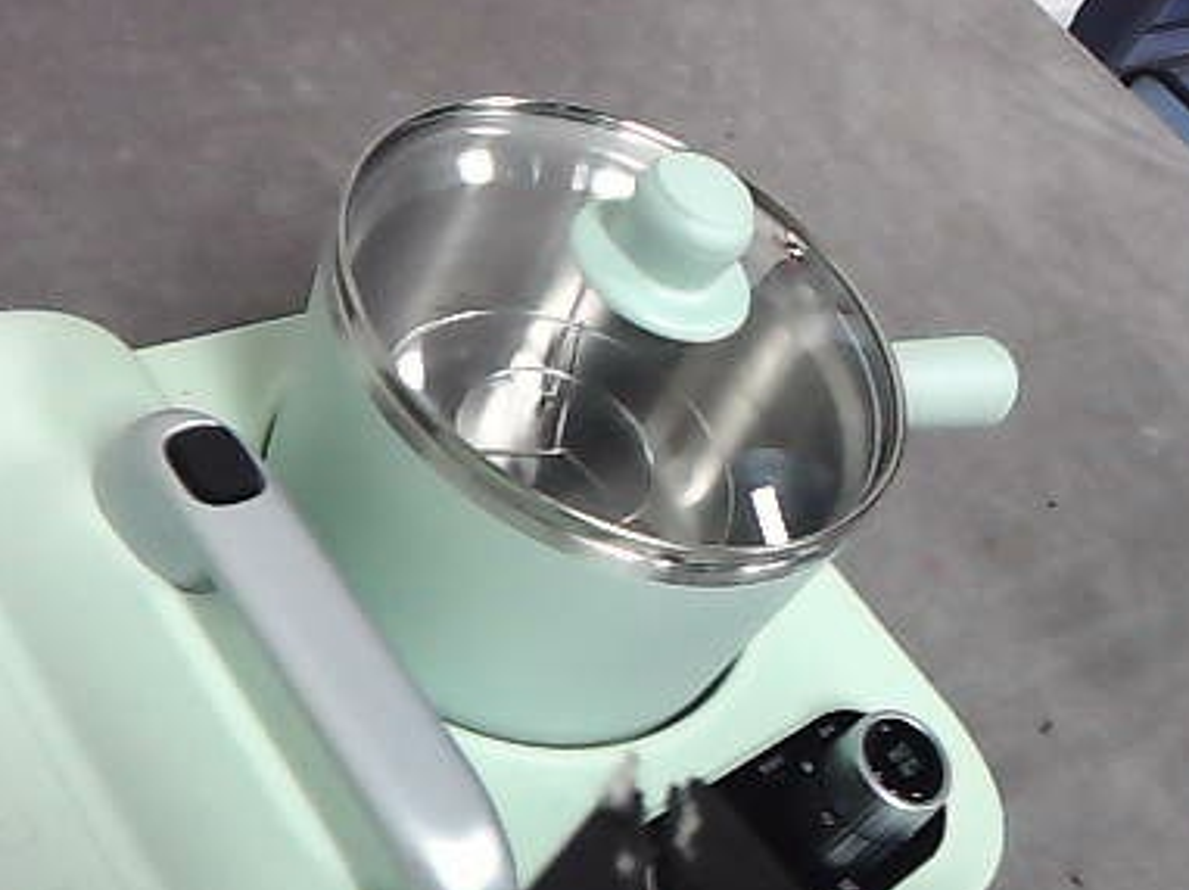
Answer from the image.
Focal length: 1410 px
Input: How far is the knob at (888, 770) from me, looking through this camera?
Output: It's 39.8 cm away.
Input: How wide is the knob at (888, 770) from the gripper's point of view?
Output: I'd estimate 3.5 cm.
